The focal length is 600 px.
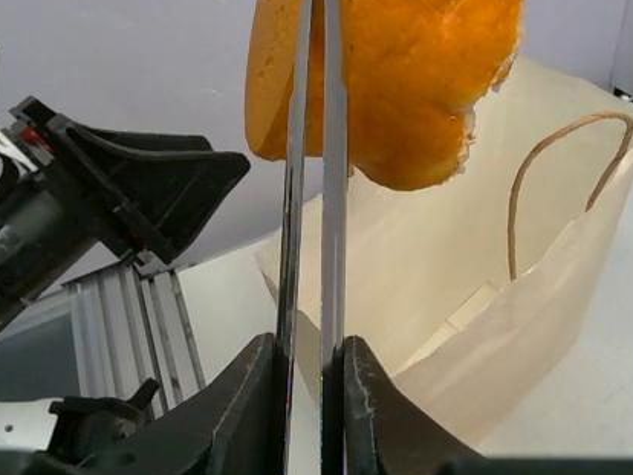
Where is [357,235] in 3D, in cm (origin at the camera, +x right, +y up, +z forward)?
(3.2, 0.1, 47.4)

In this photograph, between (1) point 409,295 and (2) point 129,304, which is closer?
(1) point 409,295

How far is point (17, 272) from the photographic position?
1.111 ft

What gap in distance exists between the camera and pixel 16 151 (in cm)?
31.7

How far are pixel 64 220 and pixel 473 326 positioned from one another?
24.2 centimetres

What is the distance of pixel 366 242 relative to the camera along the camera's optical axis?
1.593ft

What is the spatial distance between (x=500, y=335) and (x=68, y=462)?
0.371 m

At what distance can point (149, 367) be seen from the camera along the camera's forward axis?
27.94 inches

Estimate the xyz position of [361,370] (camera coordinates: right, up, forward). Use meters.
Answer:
(0.009, -0.026, 0.114)

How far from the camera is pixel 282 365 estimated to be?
13.2 centimetres

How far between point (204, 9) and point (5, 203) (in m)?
0.353

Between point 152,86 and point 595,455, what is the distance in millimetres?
582

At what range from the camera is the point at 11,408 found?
0.517 m

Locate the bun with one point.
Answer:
[419, 43]

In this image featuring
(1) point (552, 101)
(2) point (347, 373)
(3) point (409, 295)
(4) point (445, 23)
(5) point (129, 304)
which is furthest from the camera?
(5) point (129, 304)

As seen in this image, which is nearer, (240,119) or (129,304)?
(240,119)

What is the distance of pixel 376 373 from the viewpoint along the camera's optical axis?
0.372ft

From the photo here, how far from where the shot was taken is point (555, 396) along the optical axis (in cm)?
59.0
